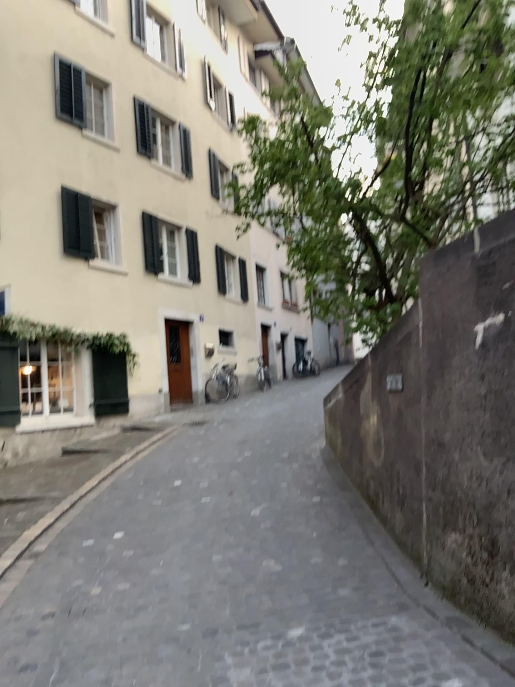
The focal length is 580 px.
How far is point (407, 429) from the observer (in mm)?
4070

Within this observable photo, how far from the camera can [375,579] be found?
379 centimetres

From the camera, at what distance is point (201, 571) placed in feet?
13.8

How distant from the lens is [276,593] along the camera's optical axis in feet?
12.2

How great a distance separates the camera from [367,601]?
3492mm

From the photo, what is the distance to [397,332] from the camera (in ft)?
14.8

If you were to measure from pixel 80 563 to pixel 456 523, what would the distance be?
9.83ft

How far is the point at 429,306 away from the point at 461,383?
0.62 m

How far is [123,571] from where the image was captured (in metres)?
4.36

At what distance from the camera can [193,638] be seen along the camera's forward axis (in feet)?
10.6

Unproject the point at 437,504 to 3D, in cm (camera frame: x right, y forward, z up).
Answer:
(110, 354, -100)

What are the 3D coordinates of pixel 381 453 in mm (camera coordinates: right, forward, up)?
(1016, 4785, -930)

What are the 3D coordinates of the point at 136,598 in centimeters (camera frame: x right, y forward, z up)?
(-81, 386, -172)

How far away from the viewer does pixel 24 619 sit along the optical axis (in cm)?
371

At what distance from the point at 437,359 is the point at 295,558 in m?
1.85
